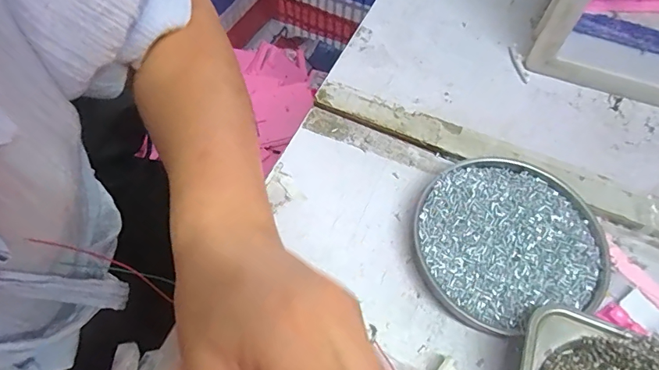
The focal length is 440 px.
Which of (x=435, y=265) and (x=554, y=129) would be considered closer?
(x=435, y=265)

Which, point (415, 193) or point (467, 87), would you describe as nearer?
point (415, 193)

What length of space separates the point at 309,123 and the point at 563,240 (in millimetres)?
224

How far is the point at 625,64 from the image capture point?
409 mm

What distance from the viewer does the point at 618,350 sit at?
263 mm

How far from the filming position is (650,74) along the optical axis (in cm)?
40.7

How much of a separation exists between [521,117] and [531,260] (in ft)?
0.478

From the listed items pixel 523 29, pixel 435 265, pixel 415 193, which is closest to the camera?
pixel 435 265

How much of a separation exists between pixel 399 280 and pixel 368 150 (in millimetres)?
119

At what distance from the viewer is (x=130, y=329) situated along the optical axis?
398 mm

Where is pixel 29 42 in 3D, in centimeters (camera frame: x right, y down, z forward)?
(-16.1, -7.6, 23.6)

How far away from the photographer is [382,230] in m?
0.344

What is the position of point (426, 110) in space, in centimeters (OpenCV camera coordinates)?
(8.8, -6.8, 40.0)

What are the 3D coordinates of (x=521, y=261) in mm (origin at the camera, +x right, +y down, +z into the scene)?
(137, 55, 315)

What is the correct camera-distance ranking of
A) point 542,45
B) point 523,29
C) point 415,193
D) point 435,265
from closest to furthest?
1. point 435,265
2. point 415,193
3. point 542,45
4. point 523,29

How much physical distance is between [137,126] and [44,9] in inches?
9.80

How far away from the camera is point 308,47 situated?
1385mm

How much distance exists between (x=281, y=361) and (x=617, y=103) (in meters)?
0.409

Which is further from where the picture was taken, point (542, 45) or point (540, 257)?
point (542, 45)

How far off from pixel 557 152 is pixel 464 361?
199mm

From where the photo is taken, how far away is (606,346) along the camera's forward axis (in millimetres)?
265

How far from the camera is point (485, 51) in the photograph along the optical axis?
0.441 meters

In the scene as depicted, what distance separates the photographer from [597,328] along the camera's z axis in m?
0.269
